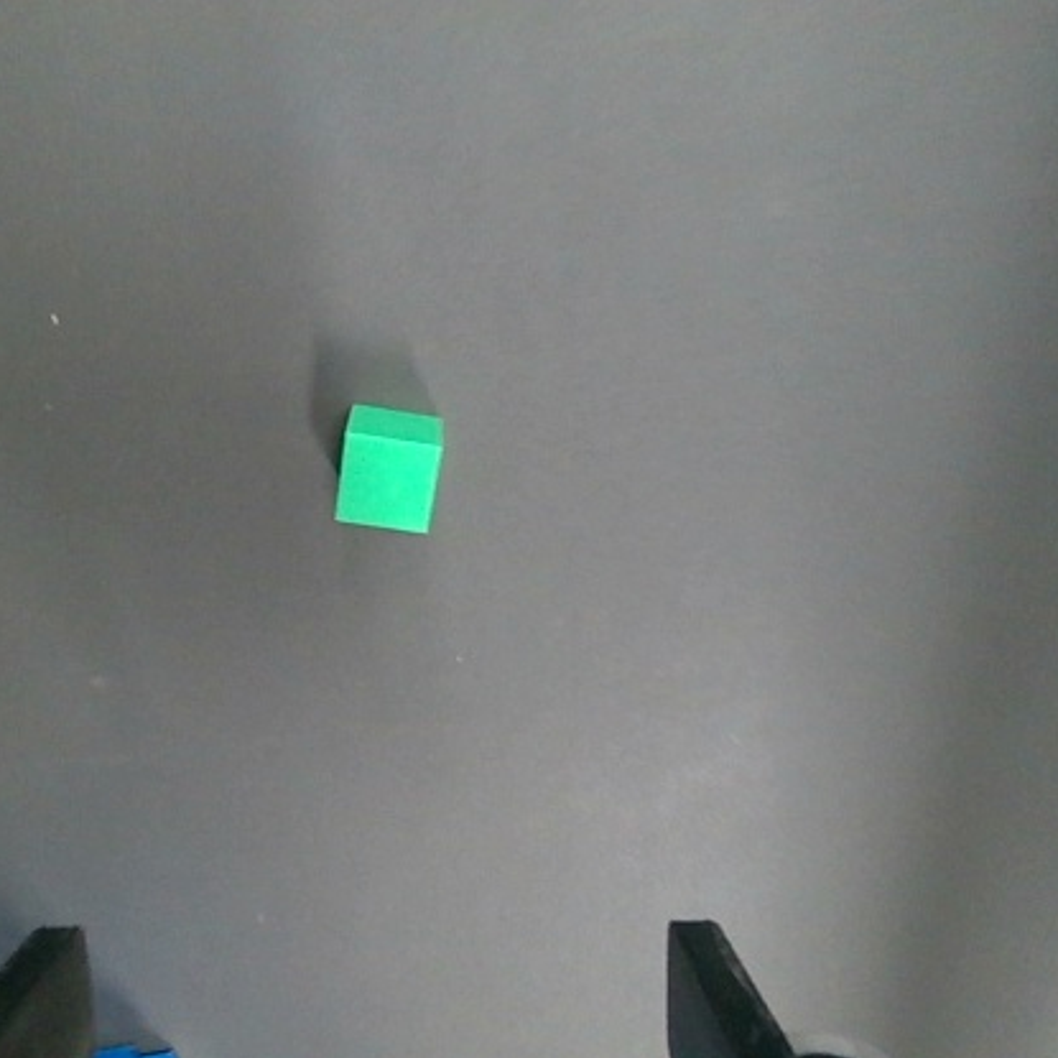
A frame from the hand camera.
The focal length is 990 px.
If I'm looking through this camera, how far away is the green cube seen at (393, 449)?
Answer: 35.9 cm.
narrower than 7.5 cm, the green cube seen at (393, 449)? (yes/no)
Answer: Yes.
